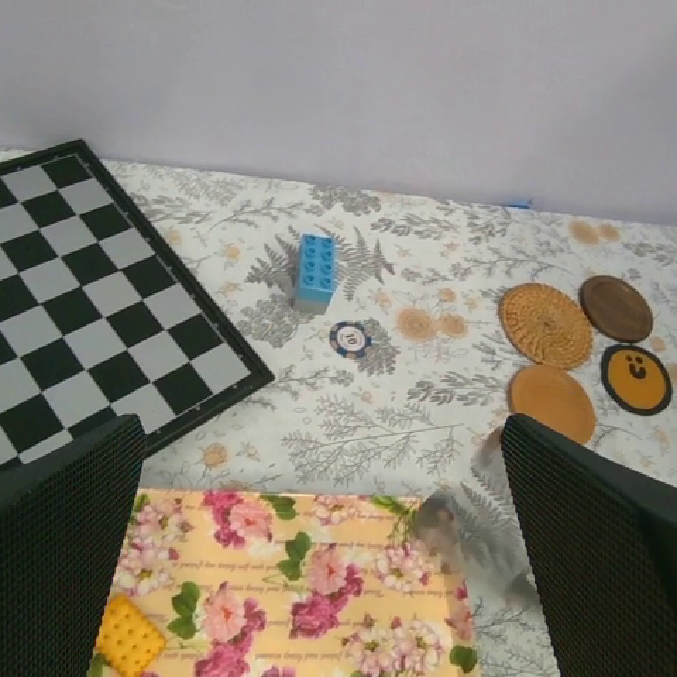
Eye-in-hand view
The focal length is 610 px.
A scanner reads this picture one horizontal line at a time, beginning with the bottom line. Which of the yellow square cracker at (130,645) or the poker chip at (350,339) does it reach first?
the yellow square cracker
Looking at the front of a transparency of this image, is the poker chip at (350,339) on the right or left of the yellow square cracker at (130,645)?
right
If both were the same real size, which would look smaller in the photo: the poker chip at (350,339) or the yellow square cracker at (130,645)?
the poker chip
Placing cropped thumbnails of the yellow square cracker at (130,645) and the poker chip at (350,339) side by side in their original left-to-right order, which would be at the right end, the poker chip at (350,339) or the yellow square cracker at (130,645)?
the poker chip
